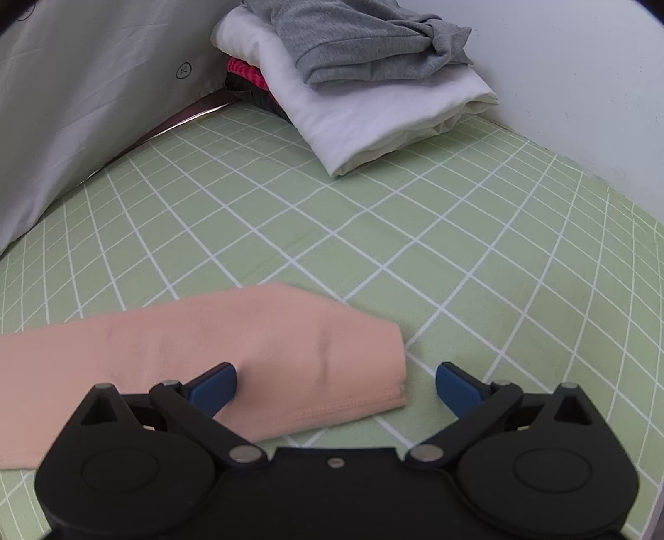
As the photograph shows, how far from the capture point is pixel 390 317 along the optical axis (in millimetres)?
178

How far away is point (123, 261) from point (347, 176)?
0.691 ft

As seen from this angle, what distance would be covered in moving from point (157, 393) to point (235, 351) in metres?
0.082

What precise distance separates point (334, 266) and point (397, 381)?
0.090 metres

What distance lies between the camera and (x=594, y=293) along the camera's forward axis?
18.6 cm

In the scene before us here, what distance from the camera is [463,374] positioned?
0.106m

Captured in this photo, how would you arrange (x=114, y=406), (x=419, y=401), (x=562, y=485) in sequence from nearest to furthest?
(x=562, y=485)
(x=114, y=406)
(x=419, y=401)

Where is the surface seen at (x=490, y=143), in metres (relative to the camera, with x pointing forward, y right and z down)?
(0.333, 0.195, -0.185)

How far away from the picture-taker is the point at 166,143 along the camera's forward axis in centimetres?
34.9

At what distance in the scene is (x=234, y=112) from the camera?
39.9 cm

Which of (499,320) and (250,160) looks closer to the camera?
(499,320)

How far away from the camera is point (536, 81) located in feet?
0.950

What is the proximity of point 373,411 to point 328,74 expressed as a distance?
0.257 meters

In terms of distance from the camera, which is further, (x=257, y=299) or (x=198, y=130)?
(x=198, y=130)

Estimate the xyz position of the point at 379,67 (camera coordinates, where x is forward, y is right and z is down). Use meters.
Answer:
(0.238, 0.039, -0.209)

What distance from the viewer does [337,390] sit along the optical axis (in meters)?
0.142

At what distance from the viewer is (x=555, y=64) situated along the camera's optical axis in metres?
0.251
